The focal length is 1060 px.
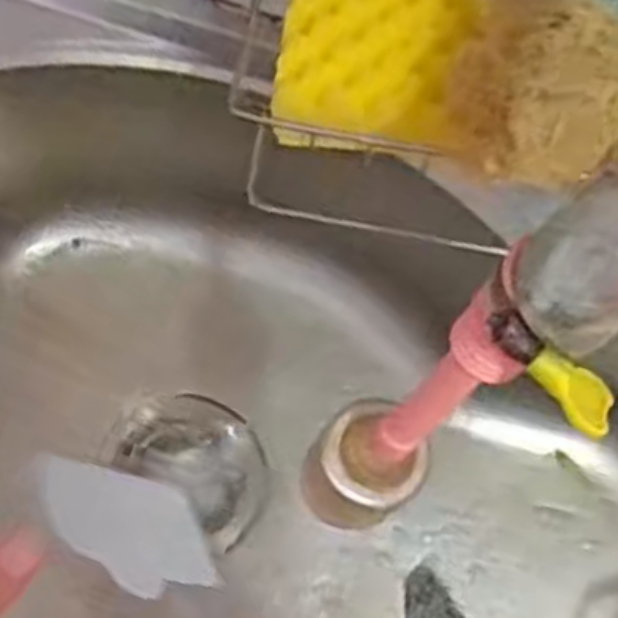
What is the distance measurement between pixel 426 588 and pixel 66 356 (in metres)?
0.286

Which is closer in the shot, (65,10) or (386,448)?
(386,448)

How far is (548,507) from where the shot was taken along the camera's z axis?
0.674 metres

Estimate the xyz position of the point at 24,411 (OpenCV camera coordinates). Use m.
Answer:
(-0.194, 0.070, 0.712)

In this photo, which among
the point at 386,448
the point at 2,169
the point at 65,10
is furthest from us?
the point at 2,169

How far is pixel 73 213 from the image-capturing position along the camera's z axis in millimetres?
704

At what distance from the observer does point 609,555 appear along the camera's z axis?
653 millimetres

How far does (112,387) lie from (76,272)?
8.2 centimetres

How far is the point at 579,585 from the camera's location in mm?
654

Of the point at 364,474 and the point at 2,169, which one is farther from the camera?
the point at 2,169

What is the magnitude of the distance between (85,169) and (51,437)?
183mm

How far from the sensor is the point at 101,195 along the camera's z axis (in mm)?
702

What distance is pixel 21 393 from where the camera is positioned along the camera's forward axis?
27.96 inches

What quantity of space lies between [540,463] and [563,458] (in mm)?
15

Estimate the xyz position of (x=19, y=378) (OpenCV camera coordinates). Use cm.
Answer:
(-19.6, 4.7, 70.9)

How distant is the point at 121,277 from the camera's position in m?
0.718

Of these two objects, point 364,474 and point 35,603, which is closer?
point 364,474

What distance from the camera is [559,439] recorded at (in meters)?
0.684

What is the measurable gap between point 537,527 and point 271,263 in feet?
0.806

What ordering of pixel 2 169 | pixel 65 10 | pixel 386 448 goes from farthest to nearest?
pixel 2 169 → pixel 65 10 → pixel 386 448

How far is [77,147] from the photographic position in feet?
2.237

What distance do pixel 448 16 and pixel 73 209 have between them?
369mm

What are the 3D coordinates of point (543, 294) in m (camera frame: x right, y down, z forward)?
(0.055, -0.003, 0.256)
